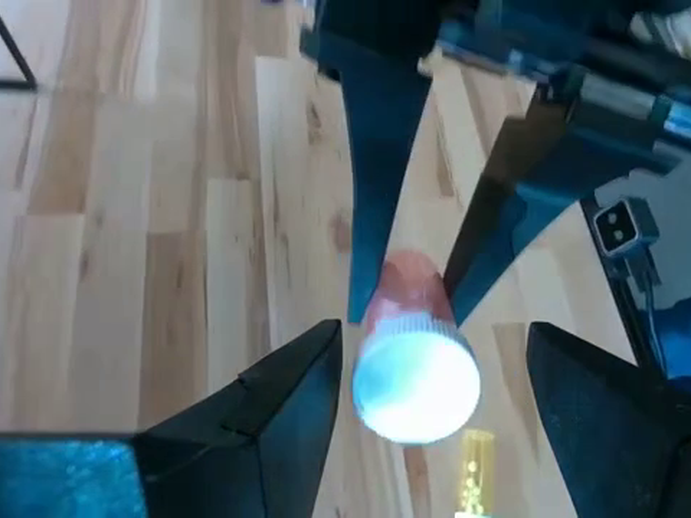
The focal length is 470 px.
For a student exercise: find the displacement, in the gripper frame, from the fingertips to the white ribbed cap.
0.7 cm to the left, 0.2 cm down, 0.9 cm back
